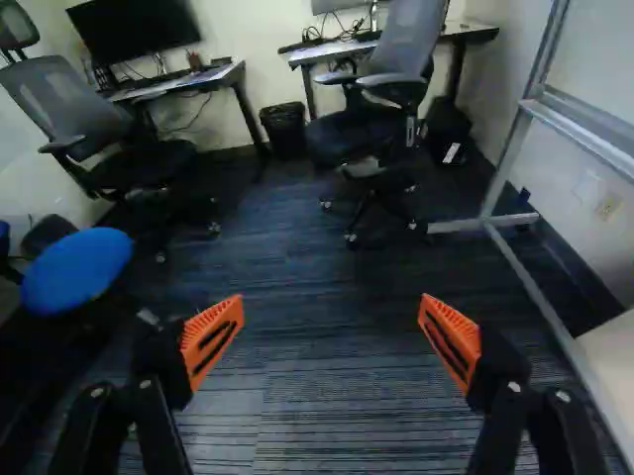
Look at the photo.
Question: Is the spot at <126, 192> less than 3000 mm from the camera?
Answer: Yes

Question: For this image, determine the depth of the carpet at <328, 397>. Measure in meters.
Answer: 0.861

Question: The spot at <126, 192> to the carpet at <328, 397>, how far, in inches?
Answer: 57.4

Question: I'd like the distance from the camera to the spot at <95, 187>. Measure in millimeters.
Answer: 1182

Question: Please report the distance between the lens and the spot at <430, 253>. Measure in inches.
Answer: 48.3

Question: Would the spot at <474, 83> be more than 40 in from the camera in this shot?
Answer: Yes

